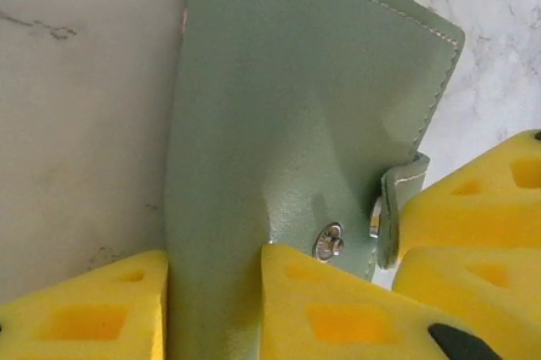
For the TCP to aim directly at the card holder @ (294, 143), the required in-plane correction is 0.6 inches right and 1.1 inches up.
